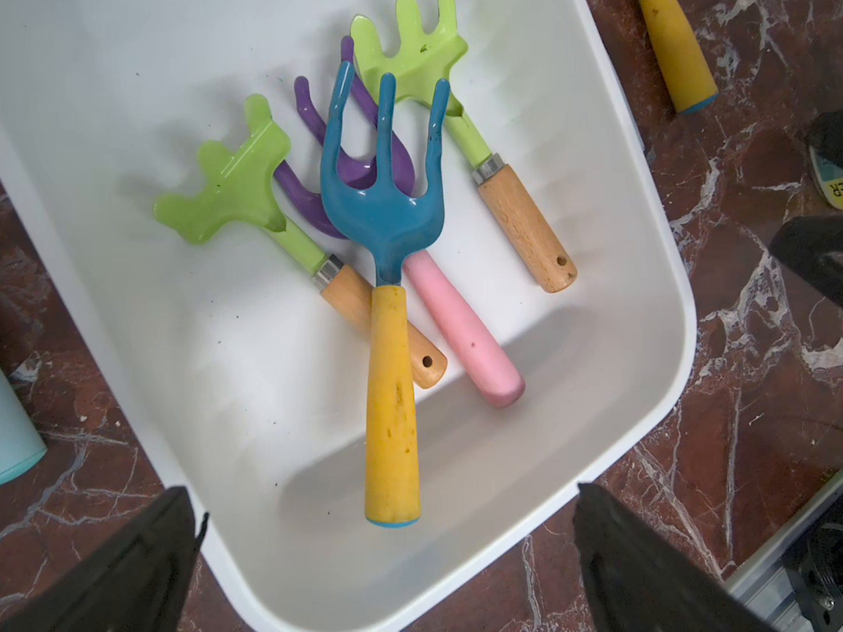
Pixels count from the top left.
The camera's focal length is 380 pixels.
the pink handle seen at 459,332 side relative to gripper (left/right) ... right
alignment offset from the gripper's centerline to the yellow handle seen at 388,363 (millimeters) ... right 3; down 24
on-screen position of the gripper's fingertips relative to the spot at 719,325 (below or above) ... below
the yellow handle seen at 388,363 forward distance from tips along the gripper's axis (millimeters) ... 86
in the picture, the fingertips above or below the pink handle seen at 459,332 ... below
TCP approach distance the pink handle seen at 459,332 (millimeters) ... 121
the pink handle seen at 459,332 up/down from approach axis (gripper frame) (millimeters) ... down 32
